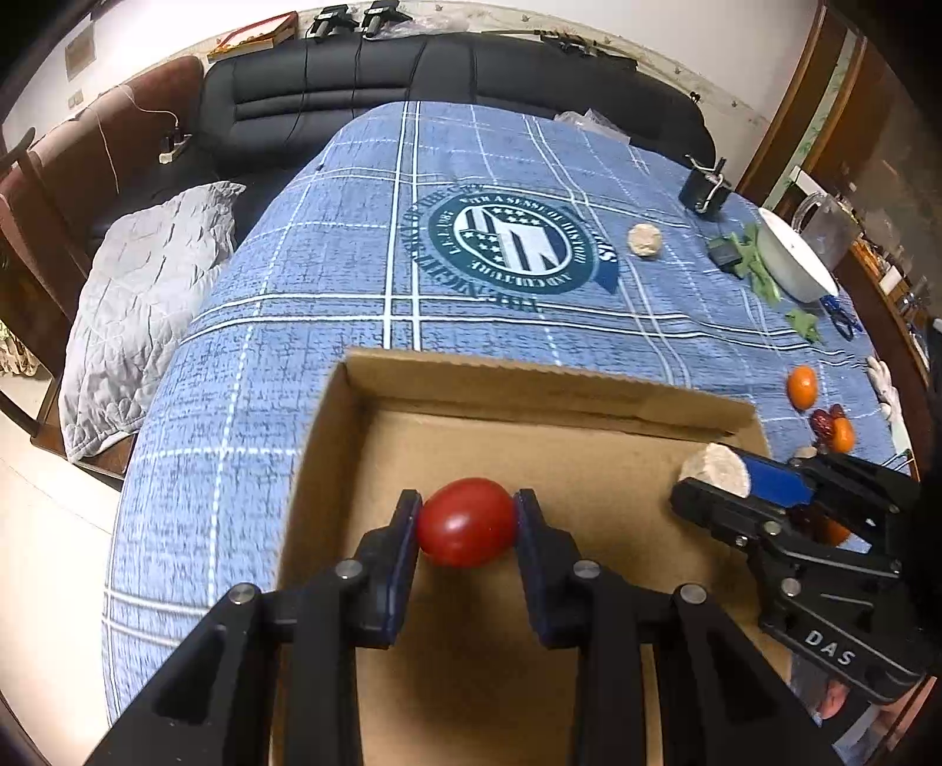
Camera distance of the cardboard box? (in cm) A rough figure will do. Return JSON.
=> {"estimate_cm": 10}
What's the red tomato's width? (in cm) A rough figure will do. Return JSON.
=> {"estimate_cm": 3}
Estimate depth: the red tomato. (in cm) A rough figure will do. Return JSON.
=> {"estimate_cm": 10}
